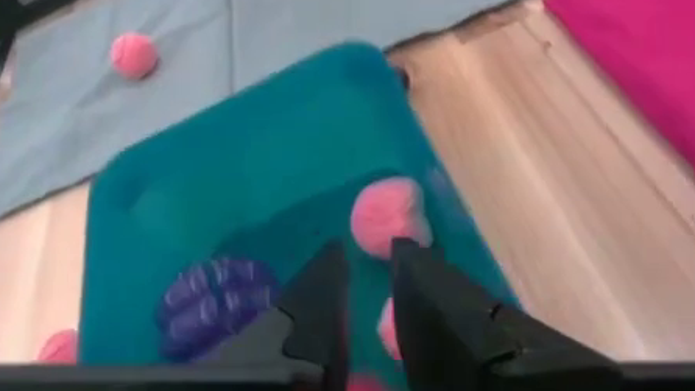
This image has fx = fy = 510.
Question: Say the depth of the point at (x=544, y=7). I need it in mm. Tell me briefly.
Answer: The camera sees the point at (x=544, y=7) at a depth of 256 mm.

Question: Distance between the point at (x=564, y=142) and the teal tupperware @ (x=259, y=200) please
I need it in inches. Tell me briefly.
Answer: The Euclidean distance from the point at (x=564, y=142) to the teal tupperware @ (x=259, y=200) measures 5.3 in.

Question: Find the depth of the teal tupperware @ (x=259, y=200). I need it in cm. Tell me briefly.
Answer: Seen from the camera, the teal tupperware @ (x=259, y=200) lies at a depth of 23.3 cm.

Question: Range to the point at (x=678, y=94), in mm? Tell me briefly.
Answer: The distance between the lens and the point at (x=678, y=94) is 200 mm.

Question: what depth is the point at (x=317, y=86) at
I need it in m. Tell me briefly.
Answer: Measured from the camera, the point at (x=317, y=86) is 0.197 m away.

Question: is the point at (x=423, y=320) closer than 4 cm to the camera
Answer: No

